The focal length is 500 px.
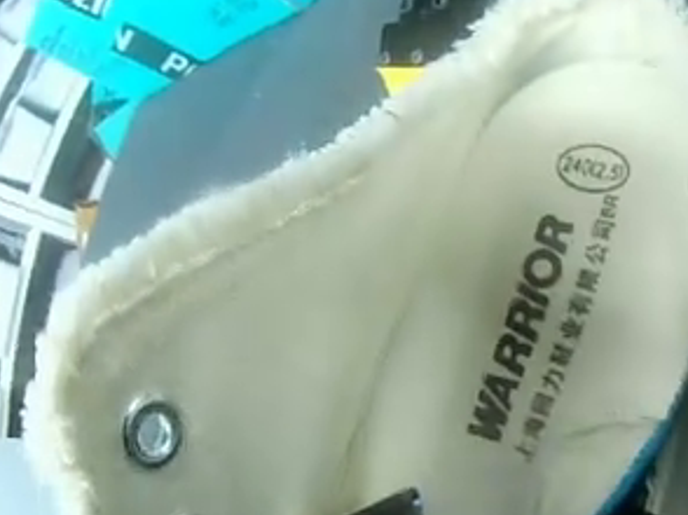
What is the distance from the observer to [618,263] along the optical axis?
8.8 cm

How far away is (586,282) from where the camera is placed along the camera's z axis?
9.1 cm

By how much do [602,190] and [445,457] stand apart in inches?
2.65

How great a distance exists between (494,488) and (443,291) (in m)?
0.045

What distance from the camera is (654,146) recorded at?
88 mm

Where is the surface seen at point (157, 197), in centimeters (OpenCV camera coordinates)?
(-13.2, -4.3, 32.7)

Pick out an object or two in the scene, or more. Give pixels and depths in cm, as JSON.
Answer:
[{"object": "fleecy insole", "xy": [532, 310], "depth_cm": 9.7}]

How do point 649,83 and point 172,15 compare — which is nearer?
point 649,83

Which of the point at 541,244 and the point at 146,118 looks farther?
the point at 146,118

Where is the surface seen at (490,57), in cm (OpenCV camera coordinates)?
(2.9, -4.5, 10.0)

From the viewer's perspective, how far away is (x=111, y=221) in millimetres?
399

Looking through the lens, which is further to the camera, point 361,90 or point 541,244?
point 361,90

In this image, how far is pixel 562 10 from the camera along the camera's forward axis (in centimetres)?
9.5

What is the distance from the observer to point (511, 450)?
0.092 m

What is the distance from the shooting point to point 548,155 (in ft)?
0.332

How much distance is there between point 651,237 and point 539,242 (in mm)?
24

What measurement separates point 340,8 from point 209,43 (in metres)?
0.133

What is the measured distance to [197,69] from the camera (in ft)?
1.203
